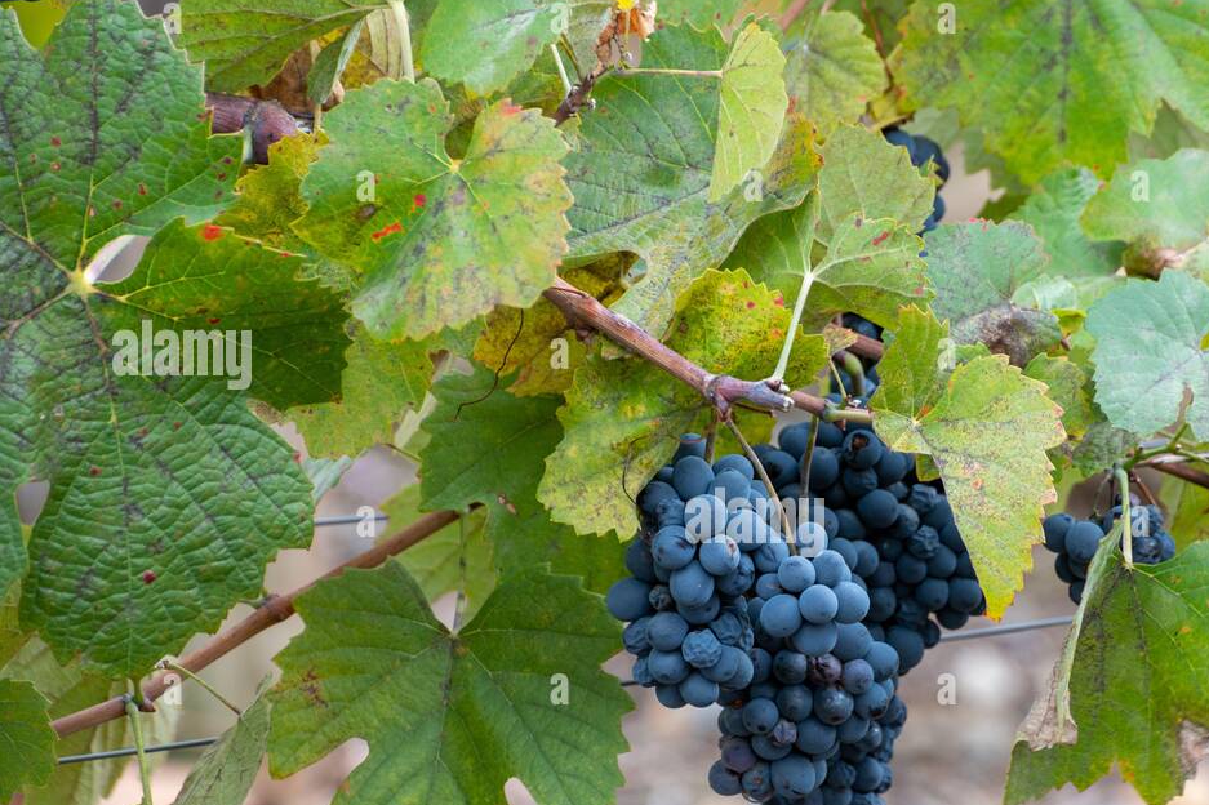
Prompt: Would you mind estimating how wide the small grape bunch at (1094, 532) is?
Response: Maybe 41 mm.

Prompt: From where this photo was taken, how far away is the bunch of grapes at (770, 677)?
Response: Close to 739 mm.

